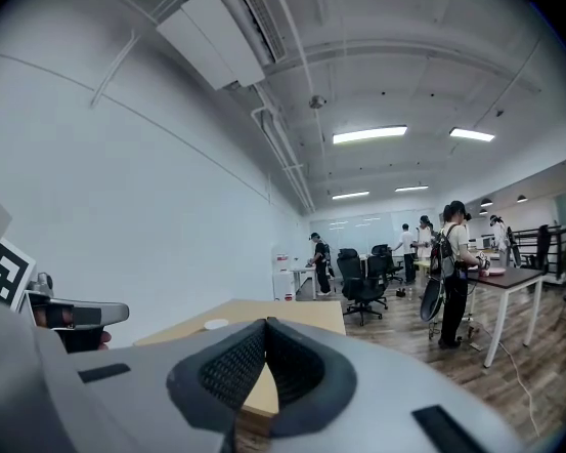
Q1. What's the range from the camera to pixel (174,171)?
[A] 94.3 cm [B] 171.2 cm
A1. [A] 94.3 cm

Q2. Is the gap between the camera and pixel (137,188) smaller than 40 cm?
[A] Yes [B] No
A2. [B] No

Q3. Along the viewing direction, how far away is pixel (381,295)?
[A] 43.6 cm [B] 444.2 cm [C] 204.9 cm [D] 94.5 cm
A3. [C] 204.9 cm

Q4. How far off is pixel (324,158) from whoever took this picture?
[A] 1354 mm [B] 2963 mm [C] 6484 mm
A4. [B] 2963 mm

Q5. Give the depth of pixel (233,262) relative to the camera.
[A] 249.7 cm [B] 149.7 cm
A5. [B] 149.7 cm

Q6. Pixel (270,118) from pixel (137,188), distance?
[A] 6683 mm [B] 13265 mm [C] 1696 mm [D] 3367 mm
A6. [C] 1696 mm

